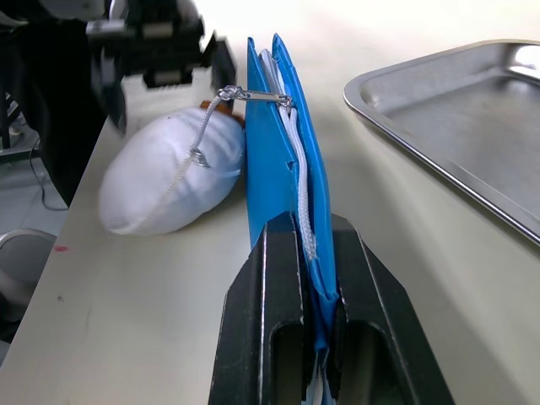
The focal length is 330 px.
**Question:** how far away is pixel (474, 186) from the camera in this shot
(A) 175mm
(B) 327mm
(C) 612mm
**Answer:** (A)

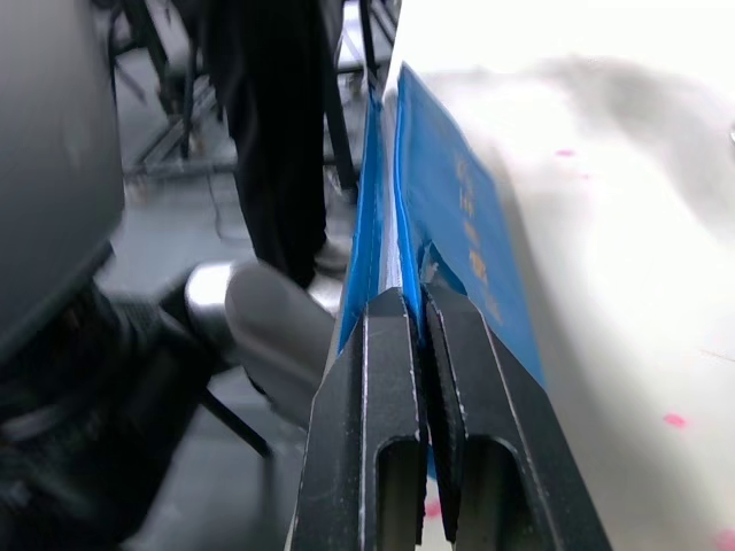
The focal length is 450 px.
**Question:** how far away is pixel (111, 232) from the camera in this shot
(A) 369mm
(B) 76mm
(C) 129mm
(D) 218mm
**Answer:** (D)

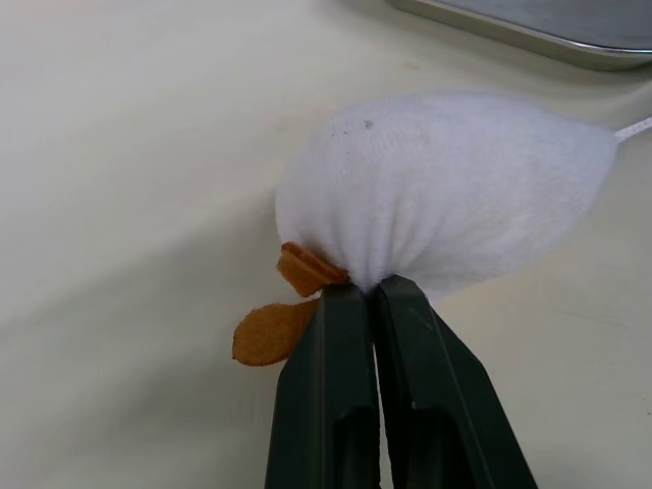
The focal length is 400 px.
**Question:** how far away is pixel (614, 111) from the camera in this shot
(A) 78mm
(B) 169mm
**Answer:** (B)

